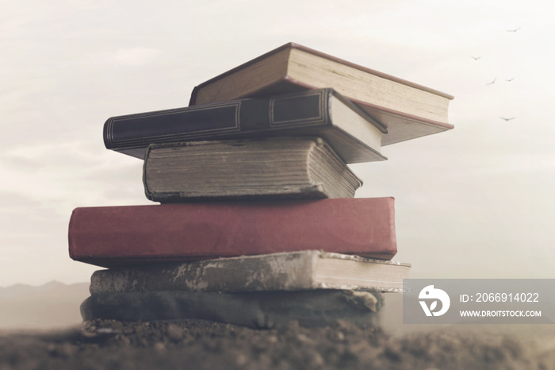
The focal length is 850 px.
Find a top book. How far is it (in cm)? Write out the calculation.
Position in the image: (339, 76)
Edge pixels: (197, 86), (446, 109)
Span in the image = √((446 - 197)² + (109 - 86)²) = 250 px
Actual span ≈ 17.7 cm
Depth = focal length × actual span / span in the image = 850 × 17.7 / 250 = 60.2 cm
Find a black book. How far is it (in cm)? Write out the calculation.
Position in the image: (254, 125)
Edge pixels: (104, 127), (380, 125)
Span in the image = √((380 - 104)² + (127 - 125)²) = 276 px
Actual span ≈ 18.9 cm
Depth = focal length × actual span / span in the image = 850 × 18.9 / 276 = 58.2 cm
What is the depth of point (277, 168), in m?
0.57
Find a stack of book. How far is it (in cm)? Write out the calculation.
Position in the image: (256, 199)
Edge pixels: (82, 307), (446, 94)
Span in the image = √((446 - 82)² + (307 - 94)²) = 422 px
Actual span ≈ 28.7 cm
Depth = focal length × actual span / span in the image = 850 × 28.7 / 422 = 57.8 cm
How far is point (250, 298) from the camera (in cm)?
55.4
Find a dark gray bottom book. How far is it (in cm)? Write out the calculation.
Position in the image: (240, 306)
Edge pixels: (81, 306), (380, 306)
Span in the image = 380 - 81 = 299 px
Actual span ≈ 19.5 cm
Depth = focal length × actual span / span in the image = 850 × 19.5 / 299 = 55.4 cm
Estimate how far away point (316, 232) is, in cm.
56.0
